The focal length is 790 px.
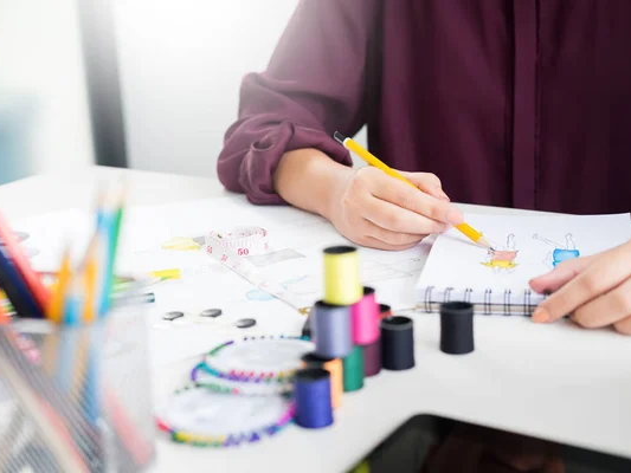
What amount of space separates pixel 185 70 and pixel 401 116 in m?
1.26

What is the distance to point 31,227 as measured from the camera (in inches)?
37.6

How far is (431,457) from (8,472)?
23 cm

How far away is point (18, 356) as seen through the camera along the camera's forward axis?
0.37 m

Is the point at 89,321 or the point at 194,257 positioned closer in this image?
the point at 89,321

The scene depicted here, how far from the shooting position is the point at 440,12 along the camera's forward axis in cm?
124

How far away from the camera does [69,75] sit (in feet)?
8.30

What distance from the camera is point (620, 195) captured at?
1238 mm

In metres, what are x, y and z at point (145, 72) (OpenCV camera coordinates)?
(-0.55, -0.52, 2.53)

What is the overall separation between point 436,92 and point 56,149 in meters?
1.60

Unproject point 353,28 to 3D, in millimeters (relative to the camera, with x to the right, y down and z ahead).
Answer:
(60, -329, 1259)

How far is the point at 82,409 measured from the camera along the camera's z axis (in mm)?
377

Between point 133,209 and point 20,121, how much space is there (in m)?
1.50

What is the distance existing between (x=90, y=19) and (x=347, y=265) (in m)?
2.35

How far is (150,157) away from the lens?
2.62 meters

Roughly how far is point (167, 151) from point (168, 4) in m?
0.46

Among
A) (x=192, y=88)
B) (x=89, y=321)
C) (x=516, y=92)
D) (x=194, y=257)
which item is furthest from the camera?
(x=192, y=88)

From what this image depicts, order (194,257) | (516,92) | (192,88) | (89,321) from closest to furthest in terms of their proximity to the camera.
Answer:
(89,321) → (194,257) → (516,92) → (192,88)

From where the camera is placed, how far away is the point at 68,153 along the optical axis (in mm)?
2569

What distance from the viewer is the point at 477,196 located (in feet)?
4.25

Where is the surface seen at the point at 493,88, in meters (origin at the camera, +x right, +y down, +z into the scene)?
(0.28, -0.23, 1.24)

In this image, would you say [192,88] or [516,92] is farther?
[192,88]

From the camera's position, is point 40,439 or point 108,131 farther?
point 108,131
